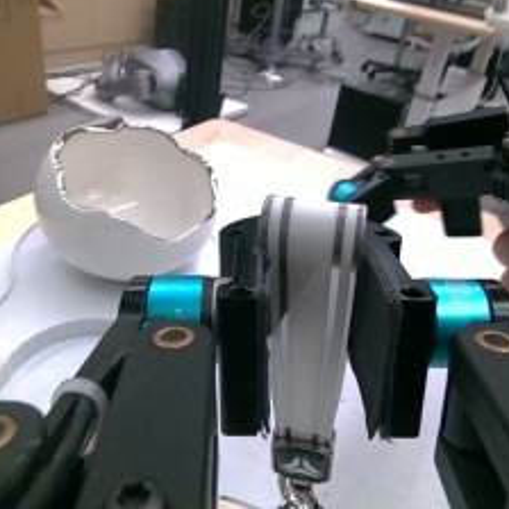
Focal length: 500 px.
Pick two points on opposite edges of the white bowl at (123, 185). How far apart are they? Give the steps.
Real span ≈ 13.0 cm
Opposite edges: (35, 203), (214, 203)
Apparent span = 214 - 35 = 179 px
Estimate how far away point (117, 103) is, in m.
2.35
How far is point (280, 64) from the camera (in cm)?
348.2
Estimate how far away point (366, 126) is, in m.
2.09
